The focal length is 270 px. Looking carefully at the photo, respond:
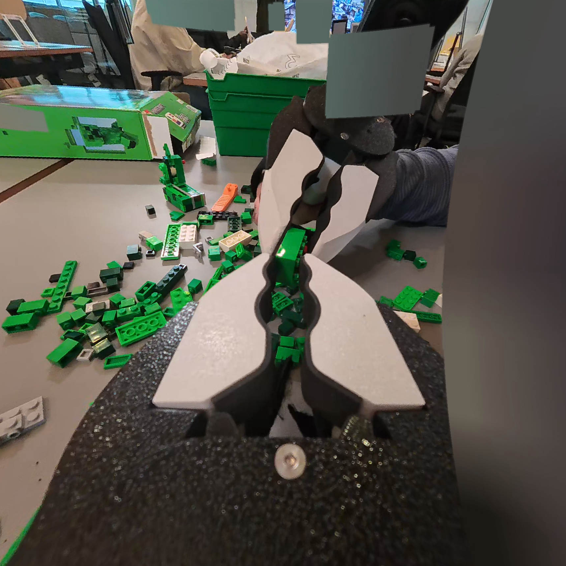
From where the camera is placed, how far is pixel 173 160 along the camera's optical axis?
33.8 centimetres

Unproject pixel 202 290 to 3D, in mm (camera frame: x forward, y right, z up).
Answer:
(237, -71, -6)

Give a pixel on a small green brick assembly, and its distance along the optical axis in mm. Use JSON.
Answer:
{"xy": [289, 254], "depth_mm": 130}

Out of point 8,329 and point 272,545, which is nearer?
point 272,545

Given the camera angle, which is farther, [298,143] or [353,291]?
[298,143]

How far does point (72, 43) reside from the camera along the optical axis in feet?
12.40

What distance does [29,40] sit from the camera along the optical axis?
188.2cm

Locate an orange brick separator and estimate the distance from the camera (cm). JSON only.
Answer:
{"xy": [226, 196], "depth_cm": 36.3}

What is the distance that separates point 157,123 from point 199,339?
46.3 cm

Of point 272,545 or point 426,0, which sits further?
point 426,0

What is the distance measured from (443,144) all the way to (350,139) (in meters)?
2.96

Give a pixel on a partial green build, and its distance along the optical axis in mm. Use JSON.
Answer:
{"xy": [179, 189], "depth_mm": 344}

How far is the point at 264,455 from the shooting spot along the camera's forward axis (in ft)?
0.17

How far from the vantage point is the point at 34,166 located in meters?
0.42

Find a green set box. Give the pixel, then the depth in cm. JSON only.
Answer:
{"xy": [73, 127], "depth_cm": 41.4}

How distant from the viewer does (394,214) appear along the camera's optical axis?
308 millimetres

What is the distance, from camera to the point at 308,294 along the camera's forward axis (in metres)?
0.10

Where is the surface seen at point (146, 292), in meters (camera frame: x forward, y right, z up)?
(0.216, -0.110, -0.007)

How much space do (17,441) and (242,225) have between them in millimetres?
251

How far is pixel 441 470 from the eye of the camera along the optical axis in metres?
0.05

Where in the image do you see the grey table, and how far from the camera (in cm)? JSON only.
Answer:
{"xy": [73, 199], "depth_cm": 34.6}
